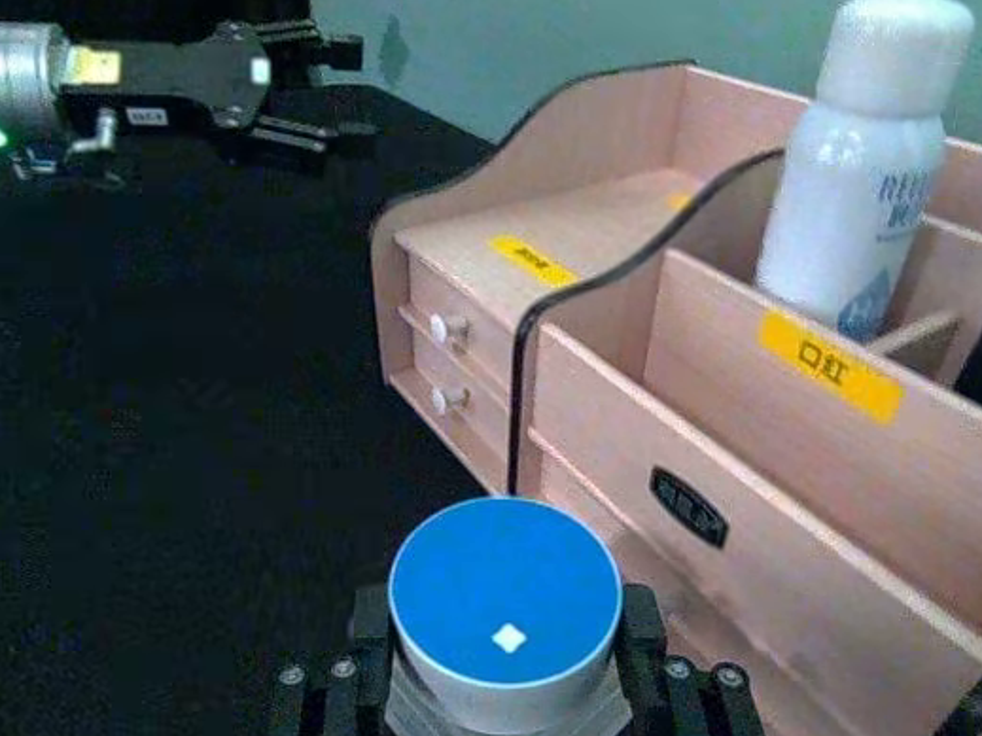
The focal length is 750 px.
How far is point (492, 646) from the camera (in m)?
0.142
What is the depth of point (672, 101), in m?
0.393
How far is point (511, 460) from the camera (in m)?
0.300
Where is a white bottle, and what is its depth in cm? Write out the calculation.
Pixel: (867, 146)
Opposite edges: (796, 129), (934, 181)
Apparent size = √((934 − 796)² + (181 − 129)²) = 147 px
Actual size ≈ 4.2 cm
Depth = focal length × actual size ÷ apparent size = 750 × 4.2 ÷ 147 = 21.4 cm
